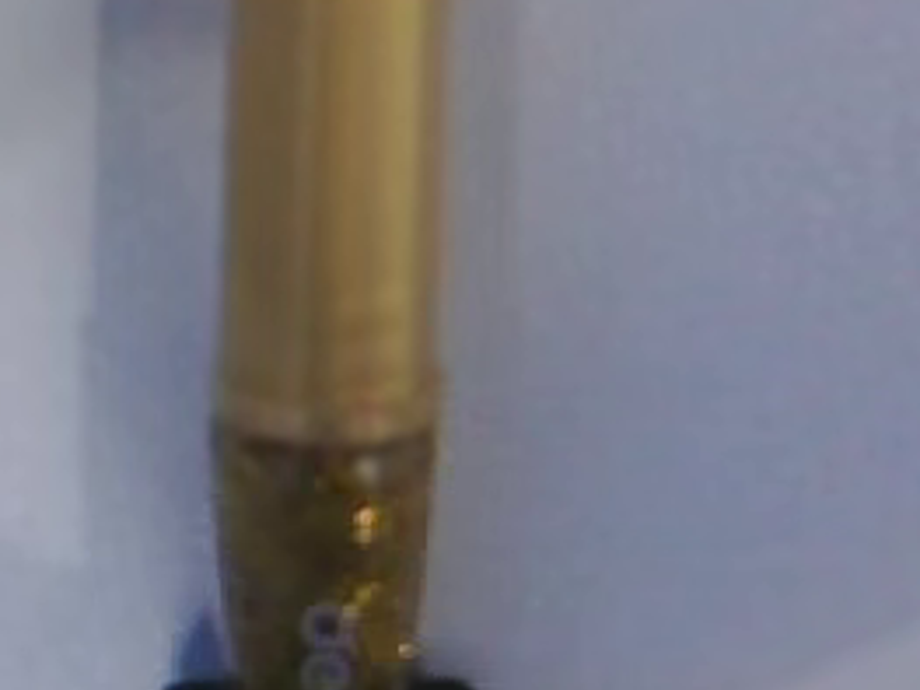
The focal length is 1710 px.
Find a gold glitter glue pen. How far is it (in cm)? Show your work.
Position in the image: (327, 401)
Edges: (220, 561), (423, 569)
Apparent size = √((423 − 220)² + (569 − 561)²) = 203 px
Physical size ≈ 1.3 cm
Distance from the camera = focal length × physical size / apparent size = 1710 × 1.3 / 203 = 11.0 cm
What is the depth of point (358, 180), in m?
0.099
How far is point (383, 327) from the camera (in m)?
0.102
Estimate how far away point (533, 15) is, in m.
0.103
